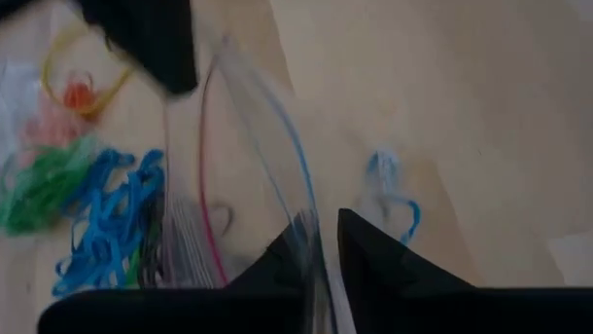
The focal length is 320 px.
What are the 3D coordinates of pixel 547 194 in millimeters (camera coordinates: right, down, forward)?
(161, 18, 197)

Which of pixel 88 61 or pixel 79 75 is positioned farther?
pixel 88 61

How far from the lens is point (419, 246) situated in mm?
213

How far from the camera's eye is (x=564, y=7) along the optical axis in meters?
0.224

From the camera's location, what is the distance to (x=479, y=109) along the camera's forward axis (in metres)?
0.224

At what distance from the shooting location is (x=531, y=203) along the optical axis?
0.652ft

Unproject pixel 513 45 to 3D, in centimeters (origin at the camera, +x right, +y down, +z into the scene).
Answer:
(16.1, -9.0, 22.9)

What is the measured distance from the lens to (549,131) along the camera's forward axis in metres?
0.206

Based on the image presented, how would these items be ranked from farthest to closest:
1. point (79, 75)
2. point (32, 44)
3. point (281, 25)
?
point (32, 44)
point (79, 75)
point (281, 25)

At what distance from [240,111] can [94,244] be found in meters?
0.174

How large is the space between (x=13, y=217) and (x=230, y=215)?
8.15 inches

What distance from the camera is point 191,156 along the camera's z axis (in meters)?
0.295

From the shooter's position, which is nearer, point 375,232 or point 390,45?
point 375,232

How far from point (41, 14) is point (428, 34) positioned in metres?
0.517

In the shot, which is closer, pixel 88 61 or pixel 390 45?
pixel 390 45

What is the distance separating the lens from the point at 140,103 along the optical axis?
335 millimetres

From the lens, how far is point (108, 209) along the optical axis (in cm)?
27.5

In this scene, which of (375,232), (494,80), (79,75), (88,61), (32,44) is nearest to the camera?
(375,232)

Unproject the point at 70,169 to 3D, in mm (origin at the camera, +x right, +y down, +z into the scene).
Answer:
(-214, 3, 299)

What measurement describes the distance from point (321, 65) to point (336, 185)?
10.9 centimetres

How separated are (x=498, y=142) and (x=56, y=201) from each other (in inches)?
15.20

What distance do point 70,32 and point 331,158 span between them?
1.309 feet

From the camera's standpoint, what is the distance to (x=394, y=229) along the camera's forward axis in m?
0.221
